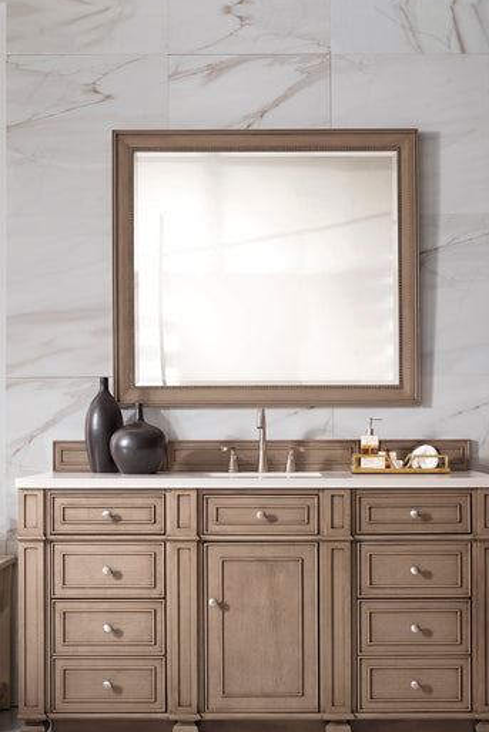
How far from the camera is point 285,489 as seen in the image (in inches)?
110

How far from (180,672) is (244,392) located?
1.04 metres

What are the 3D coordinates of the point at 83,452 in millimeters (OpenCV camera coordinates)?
(-596, 319, 3283)

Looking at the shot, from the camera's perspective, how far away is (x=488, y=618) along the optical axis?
110 inches

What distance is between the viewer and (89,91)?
133 inches

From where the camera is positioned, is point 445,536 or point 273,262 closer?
point 445,536

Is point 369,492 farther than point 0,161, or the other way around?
point 0,161

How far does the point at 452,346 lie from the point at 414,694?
1.27 metres

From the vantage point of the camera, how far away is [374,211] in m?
3.34

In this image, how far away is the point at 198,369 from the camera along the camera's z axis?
10.9 feet

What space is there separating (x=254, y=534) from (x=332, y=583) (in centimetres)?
29

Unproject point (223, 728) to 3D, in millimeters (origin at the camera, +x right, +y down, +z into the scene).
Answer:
(-69, 1168, 2818)

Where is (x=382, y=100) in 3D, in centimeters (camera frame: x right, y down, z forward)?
(51, -99, 339)

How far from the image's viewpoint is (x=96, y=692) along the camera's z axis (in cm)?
276

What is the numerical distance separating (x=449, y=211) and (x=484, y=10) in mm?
762

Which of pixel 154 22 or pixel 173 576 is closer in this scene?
pixel 173 576

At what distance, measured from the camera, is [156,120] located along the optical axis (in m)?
3.37

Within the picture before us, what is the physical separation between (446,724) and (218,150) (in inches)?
84.8

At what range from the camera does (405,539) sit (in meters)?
2.81

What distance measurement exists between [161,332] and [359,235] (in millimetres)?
815

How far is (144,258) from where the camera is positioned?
3.33 meters
